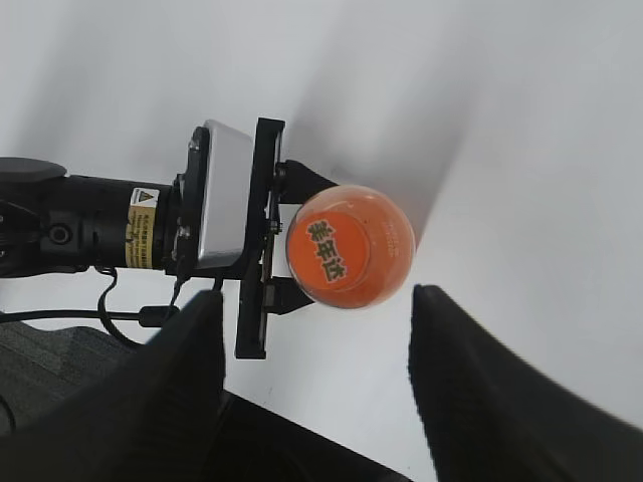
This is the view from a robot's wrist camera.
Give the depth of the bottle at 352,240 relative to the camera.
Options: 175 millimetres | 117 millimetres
175 millimetres
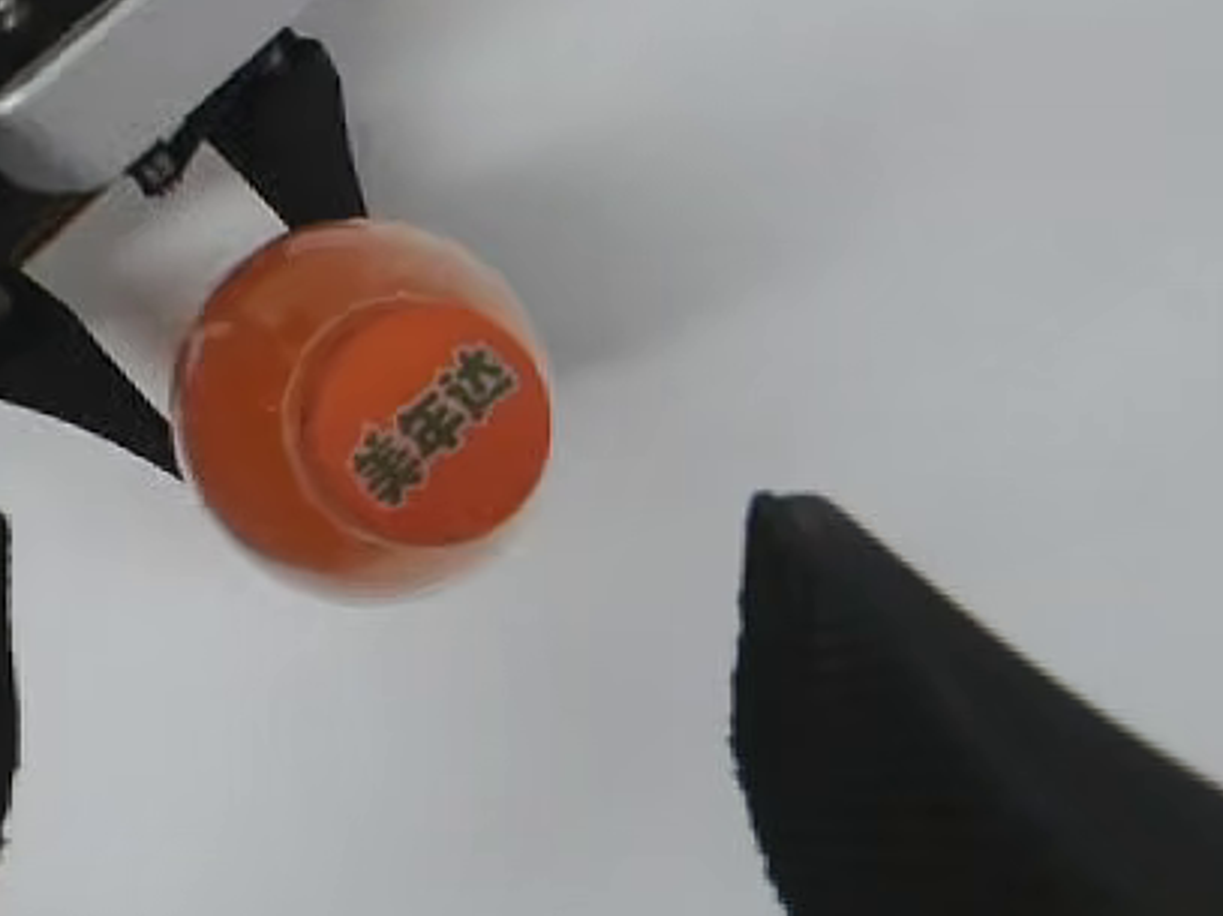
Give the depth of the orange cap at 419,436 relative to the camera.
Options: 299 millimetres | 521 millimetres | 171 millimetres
171 millimetres
